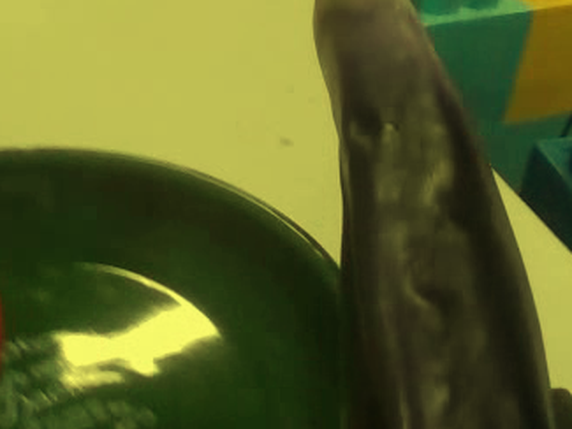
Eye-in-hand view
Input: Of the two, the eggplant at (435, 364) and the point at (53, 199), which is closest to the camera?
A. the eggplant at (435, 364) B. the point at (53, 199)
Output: A
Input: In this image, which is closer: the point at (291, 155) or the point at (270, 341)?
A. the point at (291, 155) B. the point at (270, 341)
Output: B
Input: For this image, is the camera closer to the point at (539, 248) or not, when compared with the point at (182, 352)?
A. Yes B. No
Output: B
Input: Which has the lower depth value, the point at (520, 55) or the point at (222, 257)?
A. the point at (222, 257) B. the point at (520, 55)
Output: A
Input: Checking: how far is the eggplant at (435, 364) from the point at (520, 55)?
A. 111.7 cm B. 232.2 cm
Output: A
